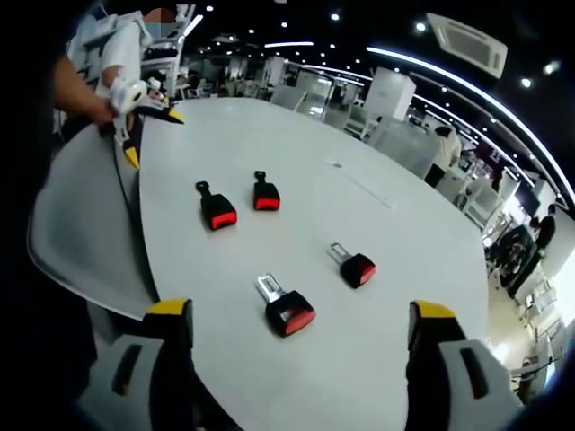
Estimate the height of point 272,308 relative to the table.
0.9 inches
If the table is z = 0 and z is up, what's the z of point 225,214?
1.1 inches
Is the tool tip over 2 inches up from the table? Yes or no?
Yes
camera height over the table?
9.3 inches
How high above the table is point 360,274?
1.0 inches
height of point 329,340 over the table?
0.0 inches
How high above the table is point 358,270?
1.1 inches
